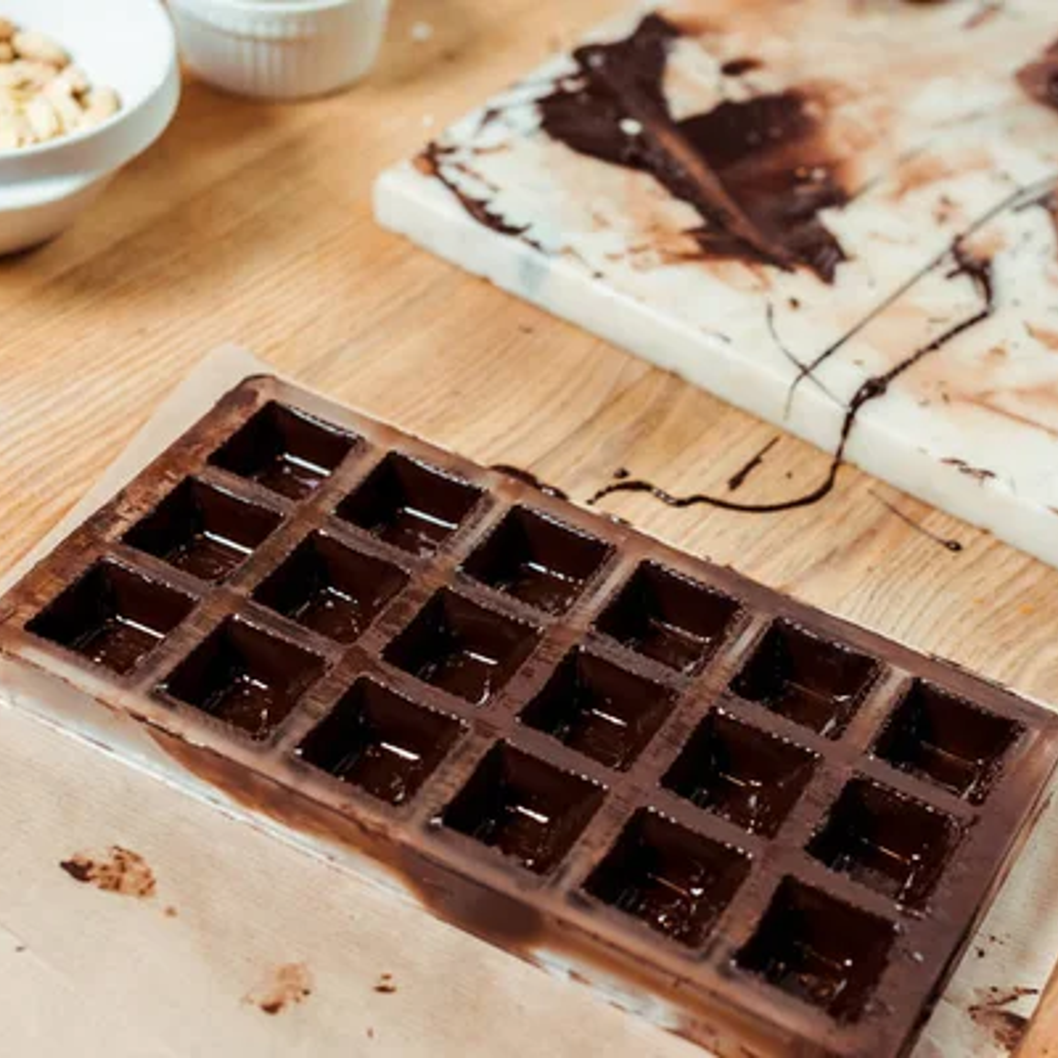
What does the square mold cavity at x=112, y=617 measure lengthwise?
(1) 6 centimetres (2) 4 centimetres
(2)
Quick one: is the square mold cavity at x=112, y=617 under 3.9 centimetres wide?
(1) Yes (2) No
(1)
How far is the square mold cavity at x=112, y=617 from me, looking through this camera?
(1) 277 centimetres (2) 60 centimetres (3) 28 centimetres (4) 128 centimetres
(2)
